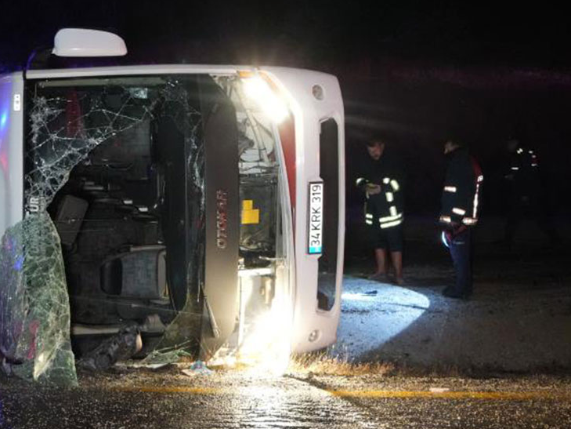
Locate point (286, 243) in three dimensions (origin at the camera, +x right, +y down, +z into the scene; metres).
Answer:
(0.00, 0.17, 5.80)

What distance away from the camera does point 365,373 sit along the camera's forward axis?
6.77 metres

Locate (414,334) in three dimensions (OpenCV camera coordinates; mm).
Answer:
(1086, 1010, 8218)

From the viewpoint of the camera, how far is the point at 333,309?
6133 mm

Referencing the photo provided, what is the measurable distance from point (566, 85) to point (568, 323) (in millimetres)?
19892

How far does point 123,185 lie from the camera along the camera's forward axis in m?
6.86

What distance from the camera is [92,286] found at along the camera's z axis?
6.52 meters

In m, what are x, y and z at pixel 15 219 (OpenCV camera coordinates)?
(-1.60, 0.03, 5.65)

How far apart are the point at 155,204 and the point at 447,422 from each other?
253cm

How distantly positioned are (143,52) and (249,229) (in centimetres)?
1767

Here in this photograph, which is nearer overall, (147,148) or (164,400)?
(164,400)

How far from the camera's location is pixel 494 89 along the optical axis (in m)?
26.9

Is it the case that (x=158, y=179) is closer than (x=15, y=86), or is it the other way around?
(x=15, y=86)

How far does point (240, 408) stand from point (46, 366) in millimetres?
1249

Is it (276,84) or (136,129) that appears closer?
(276,84)

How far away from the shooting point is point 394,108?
2543 centimetres

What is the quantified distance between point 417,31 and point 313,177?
24.1 m

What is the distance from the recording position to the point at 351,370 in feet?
22.6

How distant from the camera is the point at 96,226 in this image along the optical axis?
21.8ft

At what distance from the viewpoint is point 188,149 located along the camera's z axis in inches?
238

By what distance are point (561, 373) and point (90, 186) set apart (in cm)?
382
